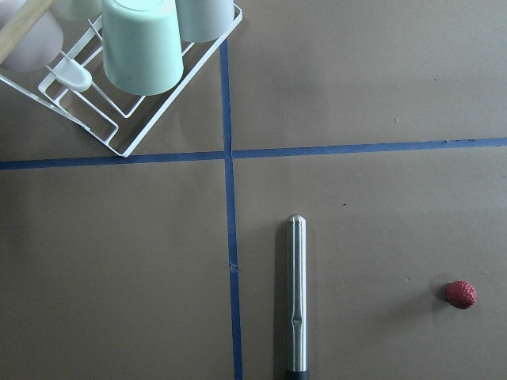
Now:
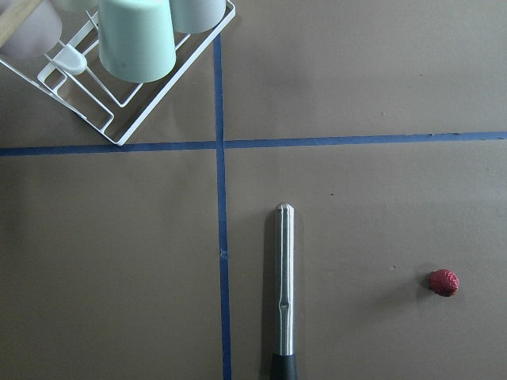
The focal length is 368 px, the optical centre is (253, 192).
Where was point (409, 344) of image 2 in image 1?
[425, 357]
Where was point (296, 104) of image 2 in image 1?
[306, 111]
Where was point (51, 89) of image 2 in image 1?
[53, 100]
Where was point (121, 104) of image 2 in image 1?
[126, 114]
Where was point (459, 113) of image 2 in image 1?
[475, 119]
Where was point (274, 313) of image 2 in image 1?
[286, 328]
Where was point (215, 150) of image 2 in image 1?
[223, 161]
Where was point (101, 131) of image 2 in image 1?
[106, 142]
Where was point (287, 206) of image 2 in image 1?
[298, 218]
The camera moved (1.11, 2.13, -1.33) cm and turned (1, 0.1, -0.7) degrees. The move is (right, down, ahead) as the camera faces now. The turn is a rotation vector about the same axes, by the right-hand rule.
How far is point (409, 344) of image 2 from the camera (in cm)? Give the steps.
In image 1: (425, 357)
Lens distortion: small
Corrected for the turn = (425, 357) rotated by (-1, -0.1, 0.7) degrees = (424, 367)
Parallax in y = 367 - 344 = 23 px
Pixels from centre = 367 - 192 = 175 px
Depth = (focal length * move down - pixels from centre * move ahead) / parallax = (368 * 2.13 - 175 * (-1.33)) / 23 = (783.84 - (-232.75)) / 23 = 1016.59 / 23 = 44.2 cm
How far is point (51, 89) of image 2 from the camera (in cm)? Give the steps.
In image 1: (53, 100)
Lens distortion: small
Corrected for the turn = (53, 100) rotated by (-1, -0.1, 0.7) degrees = (54, 104)
Parallax in y = 104 - 89 = 15 px
Pixels from centre = 104 - 192 = -88 px
Depth = (focal length * move down - pixels from centre * move ahead) / parallax = (368 * 2.13 - (-88) * (-1.33)) / 15 = (783.84 - 117.04) / 15 = 666.8 / 15 = 44.5 cm
